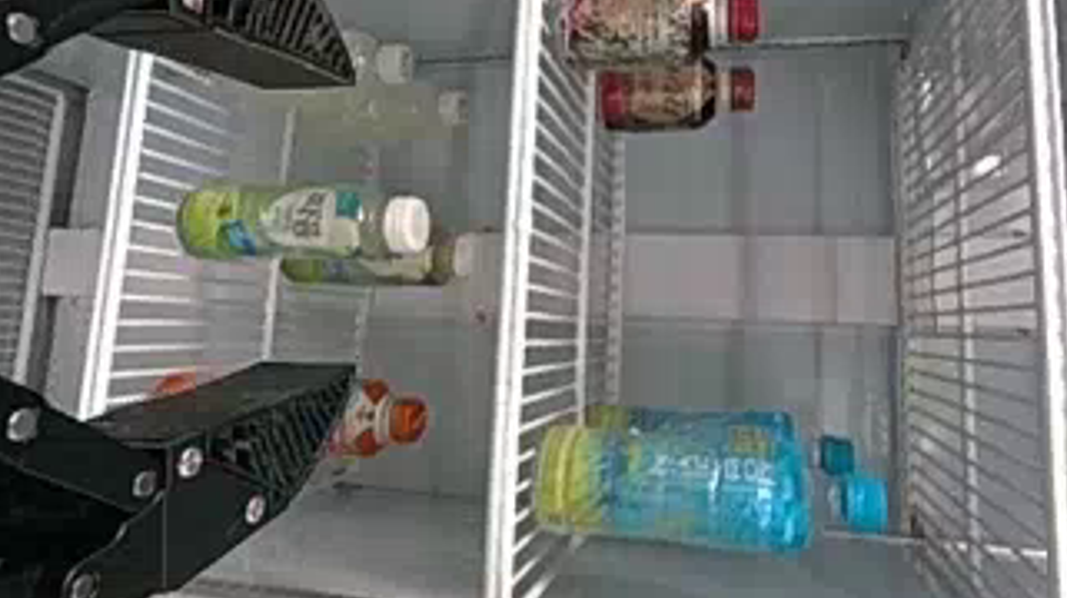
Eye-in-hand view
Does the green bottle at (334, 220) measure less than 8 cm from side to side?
Yes
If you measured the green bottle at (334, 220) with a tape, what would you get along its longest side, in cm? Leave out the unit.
18.4
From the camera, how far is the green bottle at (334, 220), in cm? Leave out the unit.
50.2
